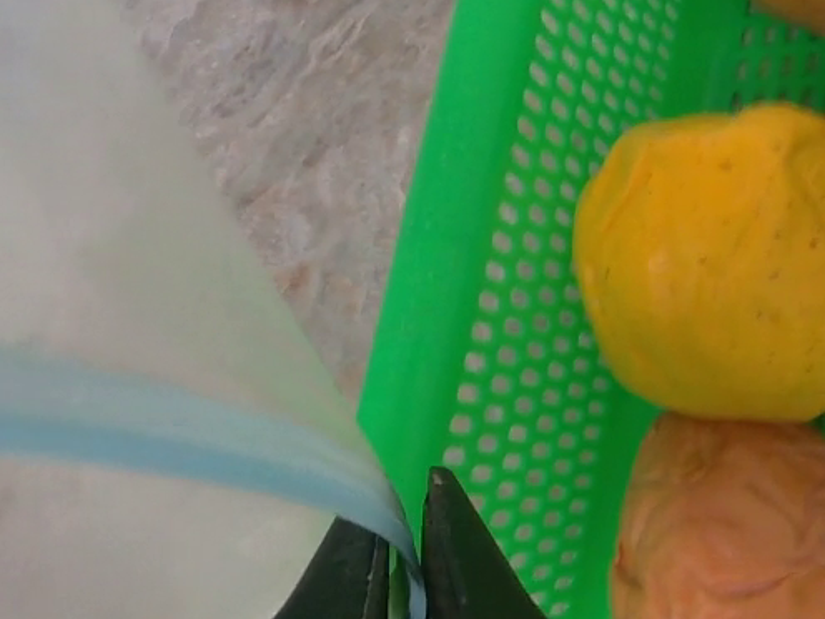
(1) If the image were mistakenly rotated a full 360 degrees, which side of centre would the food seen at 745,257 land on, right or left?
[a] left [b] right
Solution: b
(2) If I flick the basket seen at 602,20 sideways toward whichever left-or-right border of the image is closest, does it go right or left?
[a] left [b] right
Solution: b
